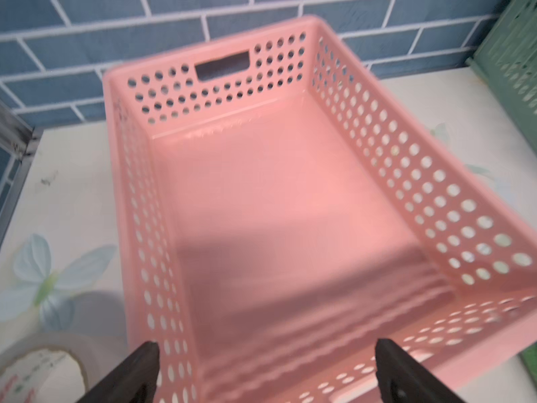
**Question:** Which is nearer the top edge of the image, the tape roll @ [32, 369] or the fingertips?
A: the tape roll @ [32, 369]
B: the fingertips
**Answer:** B

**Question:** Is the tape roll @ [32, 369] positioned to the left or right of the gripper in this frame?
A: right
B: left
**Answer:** B

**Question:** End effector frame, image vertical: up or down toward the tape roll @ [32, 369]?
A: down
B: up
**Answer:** A

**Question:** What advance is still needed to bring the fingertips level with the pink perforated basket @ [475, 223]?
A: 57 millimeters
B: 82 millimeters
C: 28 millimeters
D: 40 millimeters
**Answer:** B

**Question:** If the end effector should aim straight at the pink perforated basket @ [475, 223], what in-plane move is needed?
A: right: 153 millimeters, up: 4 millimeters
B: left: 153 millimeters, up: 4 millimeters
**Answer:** A

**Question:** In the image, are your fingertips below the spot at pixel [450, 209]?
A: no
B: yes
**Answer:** B

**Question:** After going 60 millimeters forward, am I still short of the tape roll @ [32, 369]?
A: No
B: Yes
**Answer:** A

